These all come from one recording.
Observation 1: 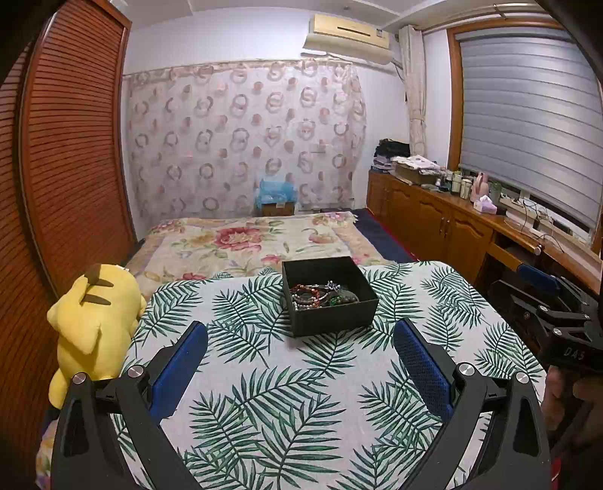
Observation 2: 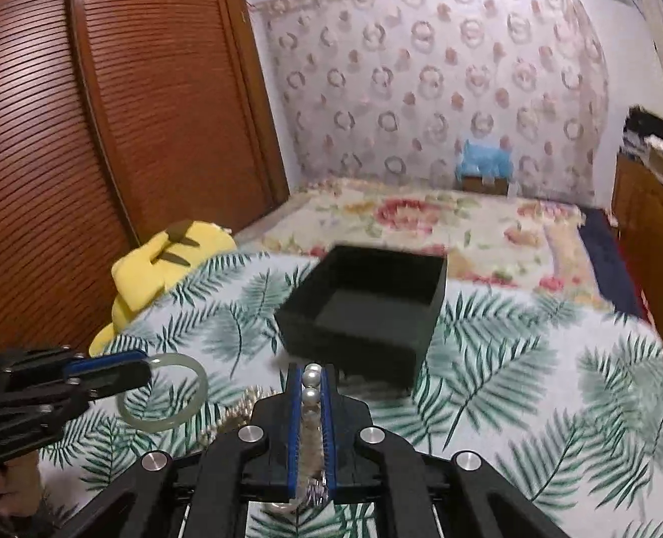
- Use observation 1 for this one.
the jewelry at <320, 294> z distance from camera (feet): 1.2
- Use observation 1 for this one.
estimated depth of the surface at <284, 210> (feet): 6.5
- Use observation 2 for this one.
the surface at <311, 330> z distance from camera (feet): 0.8
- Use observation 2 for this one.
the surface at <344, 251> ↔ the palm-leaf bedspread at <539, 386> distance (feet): 0.8
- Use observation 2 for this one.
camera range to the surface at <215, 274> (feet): 1.5
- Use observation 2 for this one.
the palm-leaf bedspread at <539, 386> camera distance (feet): 0.7
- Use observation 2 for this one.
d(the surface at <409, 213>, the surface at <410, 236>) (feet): 0.7
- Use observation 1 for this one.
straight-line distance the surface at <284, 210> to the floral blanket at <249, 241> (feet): 2.8
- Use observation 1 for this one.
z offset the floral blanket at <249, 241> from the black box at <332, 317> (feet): 3.0
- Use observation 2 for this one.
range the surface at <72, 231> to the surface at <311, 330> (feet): 2.8
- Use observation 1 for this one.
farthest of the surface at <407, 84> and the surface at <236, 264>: surface at <407, 84>
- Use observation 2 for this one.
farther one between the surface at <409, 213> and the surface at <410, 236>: surface at <409, 213>
